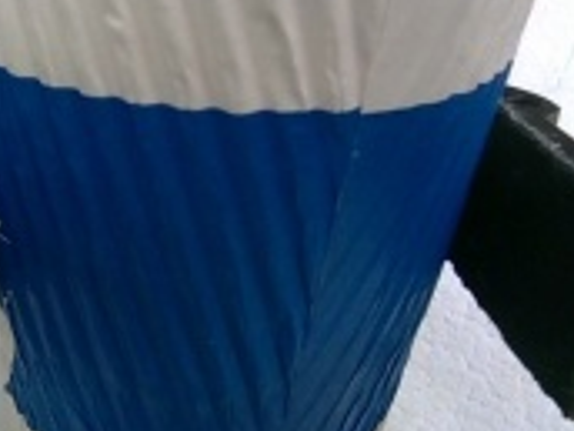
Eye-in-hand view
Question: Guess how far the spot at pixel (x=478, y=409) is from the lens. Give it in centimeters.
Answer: 14.1 centimeters

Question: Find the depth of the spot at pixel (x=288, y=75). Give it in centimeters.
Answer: 5.4 centimeters

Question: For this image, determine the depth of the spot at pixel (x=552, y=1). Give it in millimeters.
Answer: 225 millimeters

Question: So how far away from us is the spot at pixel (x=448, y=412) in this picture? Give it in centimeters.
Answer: 14.0 centimeters

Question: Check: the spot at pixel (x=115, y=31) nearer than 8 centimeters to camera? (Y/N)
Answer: Y

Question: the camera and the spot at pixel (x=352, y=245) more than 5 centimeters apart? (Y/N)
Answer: Y

